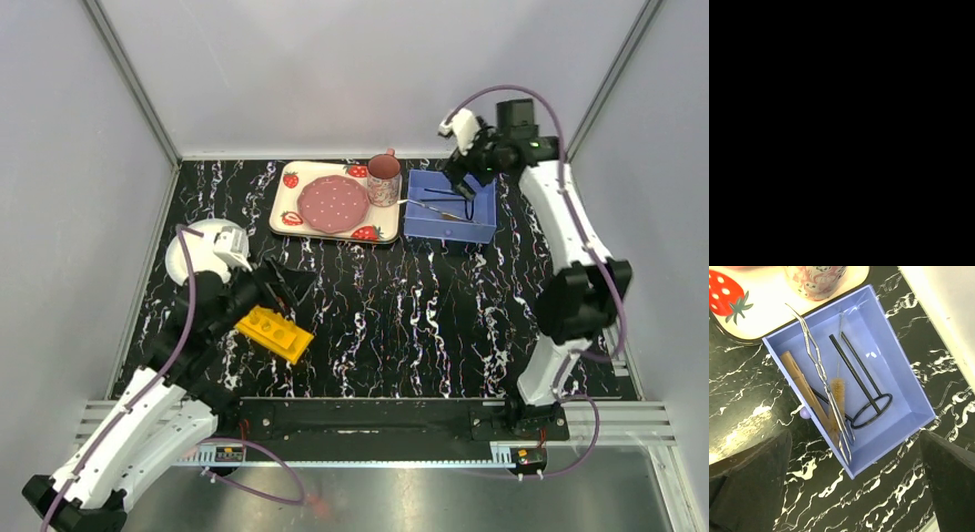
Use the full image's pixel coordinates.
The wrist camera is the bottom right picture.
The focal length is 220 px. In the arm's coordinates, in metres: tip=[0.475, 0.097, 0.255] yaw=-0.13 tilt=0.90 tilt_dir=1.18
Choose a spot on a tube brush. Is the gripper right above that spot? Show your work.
Tube brush: at (839, 388)
Going straight down, the gripper lands at: (818, 419)
Error right in the picture: about 0.039 m
Error up in the picture: about 0.045 m
Picture right, in the arm's axes = (cos(yaw), sin(yaw)) = (cos(-0.13), sin(-0.13)) = (0.992, -0.130)
Picture up, in the arm's axes = (-sin(yaw), cos(yaw)) = (0.130, 0.992)
Move = error right * picture right + error up * picture up = 0.039 * (0.992, -0.130) + 0.045 * (0.130, 0.992) = (0.045, 0.040) m
New position = tip + move = (0.475, 0.097) + (0.045, 0.040) = (0.520, 0.137) m
Length of the move = sqrt(0.045^2 + 0.040^2) = 0.060 m
Lined up (within 0.02 m)? 0.060 >= 0.02, so no
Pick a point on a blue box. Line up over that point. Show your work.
Blue box: at (895, 394)
Going straight down, the gripper lands at: (818, 419)
Error right in the picture: about 0.150 m
Error up in the picture: about 0.037 m
Picture right, in the arm's axes = (cos(yaw), sin(yaw)) = (cos(-0.13), sin(-0.13)) = (0.992, -0.130)
Picture up, in the arm's axes = (-sin(yaw), cos(yaw)) = (0.130, 0.992)
Move = error right * picture right + error up * picture up = 0.150 * (0.992, -0.130) + 0.037 * (0.130, 0.992) = (0.154, 0.017) m
New position = tip + move = (0.475, 0.097) + (0.154, 0.017) = (0.629, 0.114) m
Length of the move = sqrt(0.154^2 + 0.017^2) = 0.155 m
Already lined up (within 0.02 m)? 0.155 >= 0.02, so no
